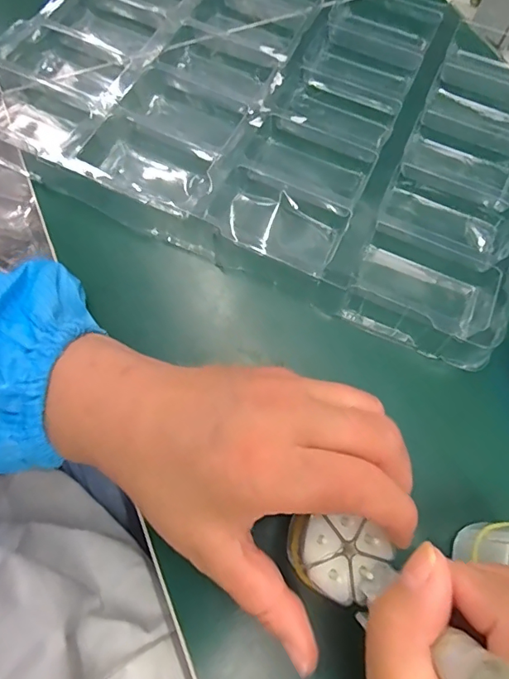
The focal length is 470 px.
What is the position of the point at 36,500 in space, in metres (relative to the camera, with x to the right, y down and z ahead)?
(-0.158, 0.115, 0.355)

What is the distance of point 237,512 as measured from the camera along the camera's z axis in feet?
0.618

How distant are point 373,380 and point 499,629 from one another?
0.554 ft

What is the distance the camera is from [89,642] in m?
0.297

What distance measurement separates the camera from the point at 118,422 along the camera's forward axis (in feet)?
0.708

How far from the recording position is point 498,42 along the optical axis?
0.382 meters

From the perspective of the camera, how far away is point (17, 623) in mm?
236

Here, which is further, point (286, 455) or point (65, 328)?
point (65, 328)

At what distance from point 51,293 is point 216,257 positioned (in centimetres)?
10.4

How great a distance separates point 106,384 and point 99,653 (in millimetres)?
178

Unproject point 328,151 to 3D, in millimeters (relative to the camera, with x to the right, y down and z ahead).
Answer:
(56, -142, 346)

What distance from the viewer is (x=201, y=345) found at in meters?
0.293

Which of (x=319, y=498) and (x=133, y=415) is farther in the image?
(x=133, y=415)

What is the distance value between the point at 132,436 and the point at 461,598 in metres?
0.136

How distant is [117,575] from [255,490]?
20.5cm

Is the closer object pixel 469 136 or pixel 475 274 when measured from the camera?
pixel 475 274

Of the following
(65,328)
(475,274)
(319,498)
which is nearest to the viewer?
(319,498)

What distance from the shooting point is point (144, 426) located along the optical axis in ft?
0.697

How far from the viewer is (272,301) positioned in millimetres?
306

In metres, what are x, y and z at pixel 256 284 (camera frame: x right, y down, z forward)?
(0.001, -0.037, 0.308)

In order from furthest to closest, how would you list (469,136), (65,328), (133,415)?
1. (469,136)
2. (65,328)
3. (133,415)

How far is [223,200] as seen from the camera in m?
0.310

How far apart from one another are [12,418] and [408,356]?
0.230 metres
